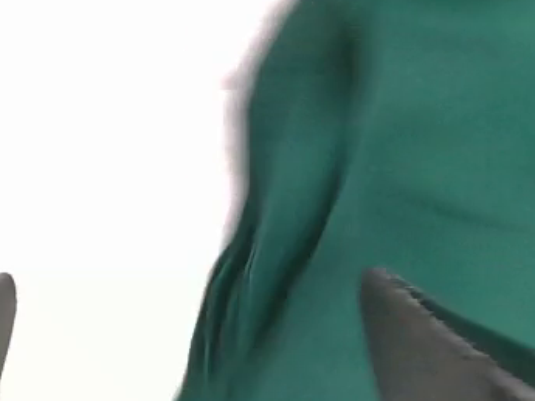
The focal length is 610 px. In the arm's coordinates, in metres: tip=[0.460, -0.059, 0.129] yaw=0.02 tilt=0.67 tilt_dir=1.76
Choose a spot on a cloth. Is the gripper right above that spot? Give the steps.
Cloth: pixel (461, 144)
Spot straight below the gripper: (234, 189)
Error right in the image: about 0.090 m
Error up in the image: about 0.022 m
Image right, in the arm's axes = (cos(yaw), sin(yaw)) = (cos(0.02), sin(0.02)) = (1.000, 0.020)
Image up, in the arm's axes = (-sin(yaw), cos(yaw)) = (-0.020, 1.000)
Move = error right * image right + error up * image up = 0.090 * (1.000, 0.020) + 0.022 * (-0.020, 1.000) = (0.090, 0.024) m
Goal = tip + move = (0.460, -0.059) + (0.090, 0.024) = (0.550, -0.035) m
Distance to move = sqrt(0.090^2 + 0.024^2) = 0.093 m
Lined up (within 0.02 m)? 0.093 >= 0.02, so no
